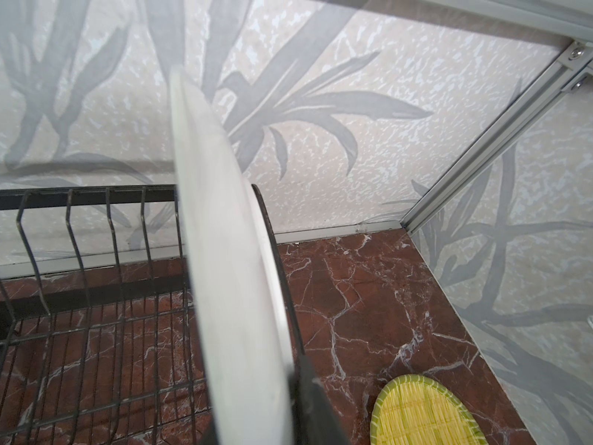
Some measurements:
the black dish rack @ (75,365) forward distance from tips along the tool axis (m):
0.149
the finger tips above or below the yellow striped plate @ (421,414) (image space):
above
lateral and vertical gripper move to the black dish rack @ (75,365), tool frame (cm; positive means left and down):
25.5, 20.9
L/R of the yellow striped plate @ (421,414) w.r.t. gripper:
right
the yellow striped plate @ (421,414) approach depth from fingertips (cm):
14.9
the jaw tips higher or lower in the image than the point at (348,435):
higher
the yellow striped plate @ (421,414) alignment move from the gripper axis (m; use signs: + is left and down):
-0.218, 0.306
